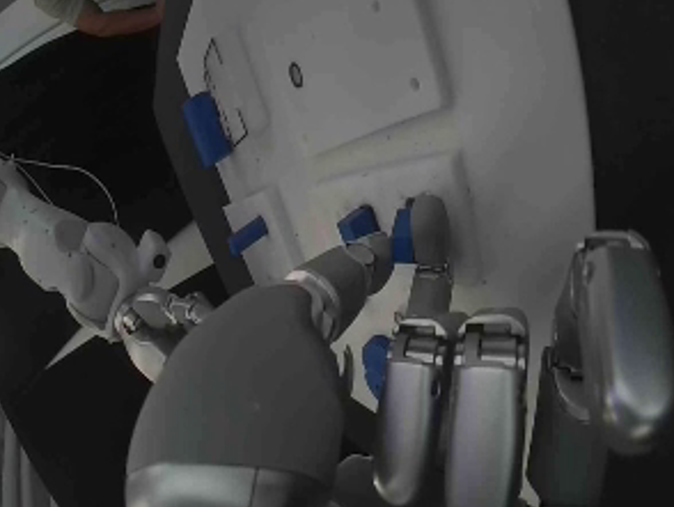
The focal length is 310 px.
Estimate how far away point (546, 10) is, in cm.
7.1
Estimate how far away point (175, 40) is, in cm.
30.1
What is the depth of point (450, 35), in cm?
9.7
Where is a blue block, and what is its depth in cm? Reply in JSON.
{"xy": [209, 141], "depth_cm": 26.6}
